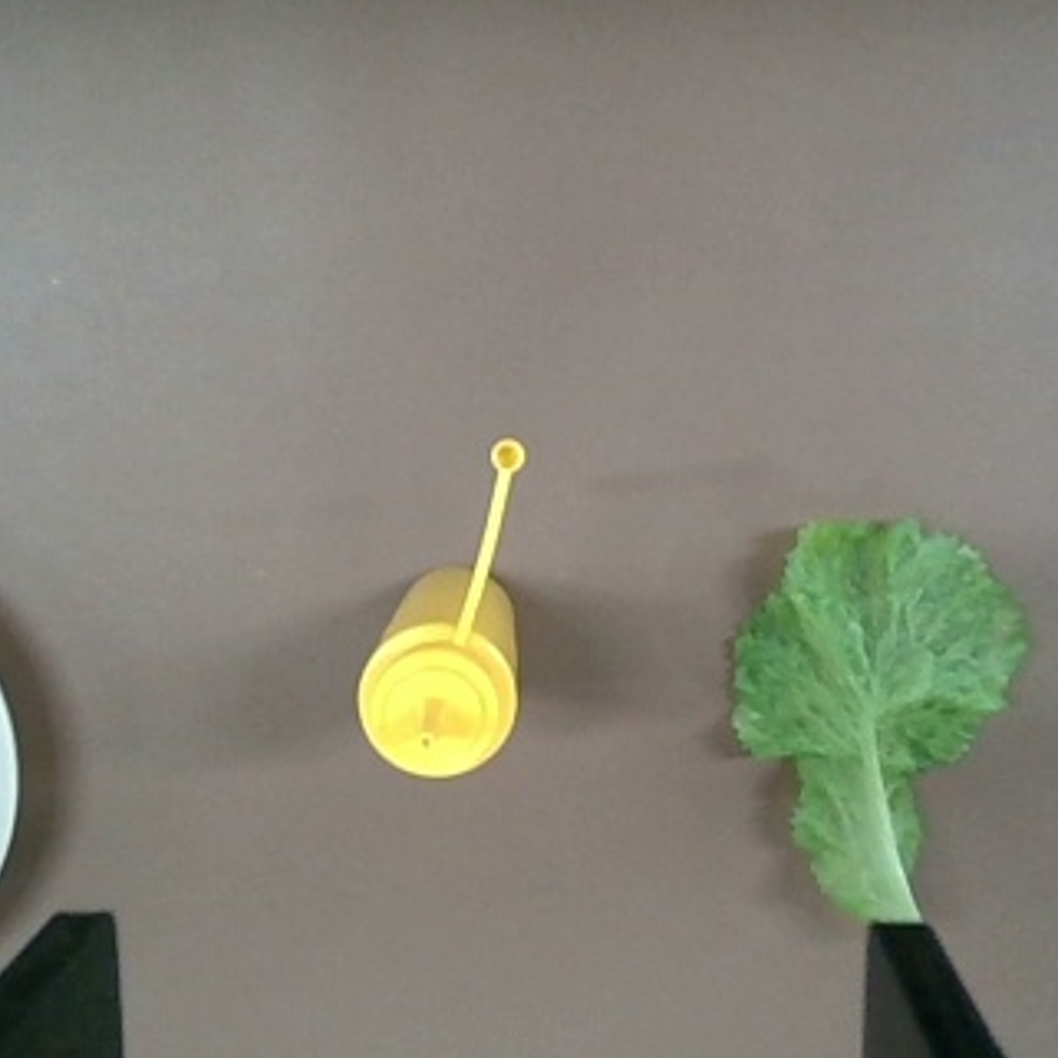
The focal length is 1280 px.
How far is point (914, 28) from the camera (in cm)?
51.5
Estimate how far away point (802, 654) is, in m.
0.52
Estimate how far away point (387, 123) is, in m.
0.51
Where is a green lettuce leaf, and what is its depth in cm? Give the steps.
Position in the image: (884, 647)
Edges: (800, 844), (927, 533)
Size in pixels = √((927 − 800)² + (844 − 533)²) = 336 px
Actual size ≈ 13.7 cm
Depth = focal length × actual size / size in pixels = 1280 × 13.7 / 336 = 52.2 cm
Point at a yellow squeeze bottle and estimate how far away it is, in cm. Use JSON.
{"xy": [436, 680], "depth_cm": 37.3}
